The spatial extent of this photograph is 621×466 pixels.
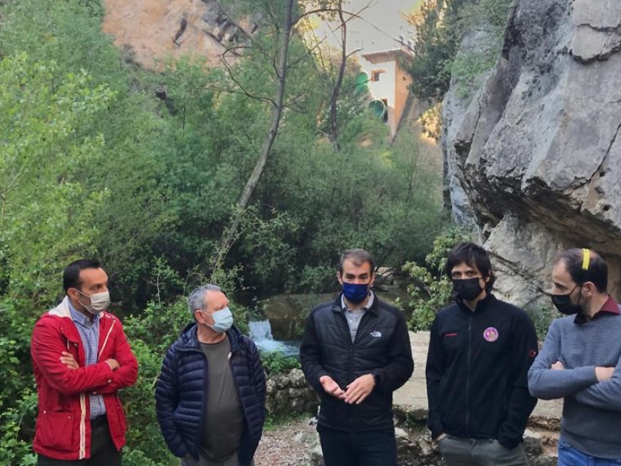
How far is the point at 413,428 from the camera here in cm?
415

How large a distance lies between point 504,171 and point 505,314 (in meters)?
4.00

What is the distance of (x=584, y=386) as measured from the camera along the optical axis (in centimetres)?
246

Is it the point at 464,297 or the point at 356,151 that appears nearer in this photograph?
the point at 464,297

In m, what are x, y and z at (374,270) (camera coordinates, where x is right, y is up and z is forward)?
(0.36, -0.21, 3.29)

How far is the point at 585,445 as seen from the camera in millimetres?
2503

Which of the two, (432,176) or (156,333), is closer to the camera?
(156,333)

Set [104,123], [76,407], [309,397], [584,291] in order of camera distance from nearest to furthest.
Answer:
[584,291]
[76,407]
[309,397]
[104,123]

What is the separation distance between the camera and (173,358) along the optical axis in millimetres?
3135

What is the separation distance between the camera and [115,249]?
39.9ft

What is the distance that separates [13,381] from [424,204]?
1423 centimetres

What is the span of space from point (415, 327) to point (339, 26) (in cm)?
1319

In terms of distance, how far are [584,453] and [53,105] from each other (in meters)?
7.19

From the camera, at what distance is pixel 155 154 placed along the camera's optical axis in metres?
14.0

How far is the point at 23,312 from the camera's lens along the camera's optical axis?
564 cm

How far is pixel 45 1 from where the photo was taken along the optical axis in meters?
15.7

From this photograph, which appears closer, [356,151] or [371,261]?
[371,261]

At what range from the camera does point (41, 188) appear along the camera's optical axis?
679cm

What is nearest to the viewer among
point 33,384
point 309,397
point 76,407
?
point 76,407

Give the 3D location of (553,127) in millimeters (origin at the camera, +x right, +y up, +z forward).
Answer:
(2445, 1061, 5906)

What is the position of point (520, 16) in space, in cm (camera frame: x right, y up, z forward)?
(257, 264, 721)

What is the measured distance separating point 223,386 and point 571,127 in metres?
4.45

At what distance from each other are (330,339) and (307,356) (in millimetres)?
172
